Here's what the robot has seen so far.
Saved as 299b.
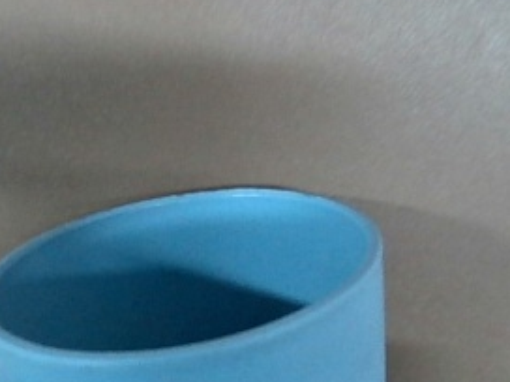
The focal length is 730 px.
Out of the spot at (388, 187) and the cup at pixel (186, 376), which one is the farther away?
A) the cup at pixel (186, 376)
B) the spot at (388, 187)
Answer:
B) the spot at (388, 187)
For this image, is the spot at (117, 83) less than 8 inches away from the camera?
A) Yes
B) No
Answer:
A) Yes
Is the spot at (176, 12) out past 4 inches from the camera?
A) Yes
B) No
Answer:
A) Yes
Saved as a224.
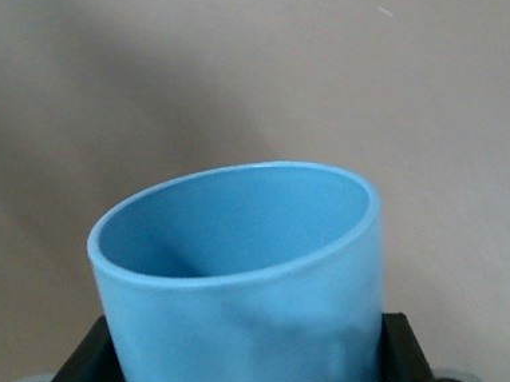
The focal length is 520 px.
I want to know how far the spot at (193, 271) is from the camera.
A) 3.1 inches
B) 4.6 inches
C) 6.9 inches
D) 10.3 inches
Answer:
C) 6.9 inches
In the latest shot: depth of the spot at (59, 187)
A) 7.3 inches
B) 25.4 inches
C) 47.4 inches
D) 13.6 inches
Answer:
D) 13.6 inches
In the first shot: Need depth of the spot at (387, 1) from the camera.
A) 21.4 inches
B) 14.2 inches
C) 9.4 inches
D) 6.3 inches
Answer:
D) 6.3 inches
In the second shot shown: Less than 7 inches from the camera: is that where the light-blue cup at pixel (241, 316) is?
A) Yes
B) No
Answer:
A) Yes
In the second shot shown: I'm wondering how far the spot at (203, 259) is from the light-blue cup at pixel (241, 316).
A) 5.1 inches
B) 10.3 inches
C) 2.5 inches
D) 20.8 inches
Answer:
C) 2.5 inches
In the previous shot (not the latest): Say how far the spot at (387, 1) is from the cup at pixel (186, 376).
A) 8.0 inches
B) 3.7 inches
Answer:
B) 3.7 inches
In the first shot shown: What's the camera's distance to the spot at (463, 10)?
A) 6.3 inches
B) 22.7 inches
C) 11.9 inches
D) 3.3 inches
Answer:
A) 6.3 inches
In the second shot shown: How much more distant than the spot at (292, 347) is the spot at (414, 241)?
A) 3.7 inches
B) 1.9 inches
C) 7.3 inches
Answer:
C) 7.3 inches
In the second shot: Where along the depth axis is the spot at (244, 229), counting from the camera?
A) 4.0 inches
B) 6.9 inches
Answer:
B) 6.9 inches
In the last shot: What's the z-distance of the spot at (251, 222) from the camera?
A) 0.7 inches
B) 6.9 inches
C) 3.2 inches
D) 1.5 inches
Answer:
B) 6.9 inches
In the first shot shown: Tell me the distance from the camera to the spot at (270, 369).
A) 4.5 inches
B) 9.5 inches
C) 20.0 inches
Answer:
A) 4.5 inches
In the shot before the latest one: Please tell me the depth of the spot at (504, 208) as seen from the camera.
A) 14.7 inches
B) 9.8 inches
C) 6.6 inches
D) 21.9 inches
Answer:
C) 6.6 inches
